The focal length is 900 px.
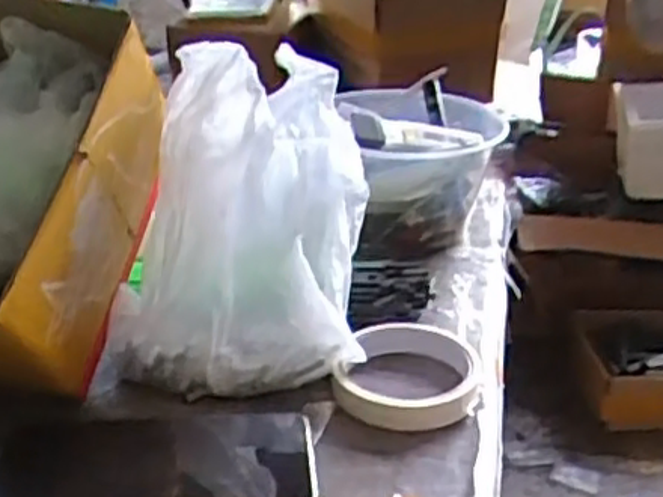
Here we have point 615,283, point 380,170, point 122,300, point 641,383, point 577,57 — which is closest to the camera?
point 122,300

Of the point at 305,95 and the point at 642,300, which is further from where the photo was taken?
the point at 642,300

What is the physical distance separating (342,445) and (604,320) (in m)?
1.32

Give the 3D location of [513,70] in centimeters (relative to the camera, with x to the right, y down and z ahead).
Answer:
(39.6, -39.0, 196.4)

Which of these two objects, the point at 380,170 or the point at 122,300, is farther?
the point at 380,170

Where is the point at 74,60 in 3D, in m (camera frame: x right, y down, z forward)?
(-0.152, -0.111, 0.533)

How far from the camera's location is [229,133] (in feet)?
1.72

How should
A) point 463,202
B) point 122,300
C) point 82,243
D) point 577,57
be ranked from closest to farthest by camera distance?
1. point 82,243
2. point 122,300
3. point 463,202
4. point 577,57

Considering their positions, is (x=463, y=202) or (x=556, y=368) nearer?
(x=463, y=202)

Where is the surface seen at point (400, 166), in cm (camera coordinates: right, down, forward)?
(5.0, -6.0, 65.9)

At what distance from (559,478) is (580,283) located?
0.39 m

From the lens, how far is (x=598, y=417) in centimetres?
164.2

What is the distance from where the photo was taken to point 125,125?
0.52 metres

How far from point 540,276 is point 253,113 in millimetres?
1262

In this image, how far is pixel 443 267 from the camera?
0.67m

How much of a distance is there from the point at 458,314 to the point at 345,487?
188mm

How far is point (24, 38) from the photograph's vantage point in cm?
51.9

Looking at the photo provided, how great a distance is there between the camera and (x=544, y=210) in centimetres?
170.8

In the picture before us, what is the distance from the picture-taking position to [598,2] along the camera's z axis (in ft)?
7.86

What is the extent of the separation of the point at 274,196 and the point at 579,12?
1.95 metres

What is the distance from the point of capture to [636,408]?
161.3 cm

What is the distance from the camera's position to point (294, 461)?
26.72 inches

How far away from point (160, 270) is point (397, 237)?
0.22m
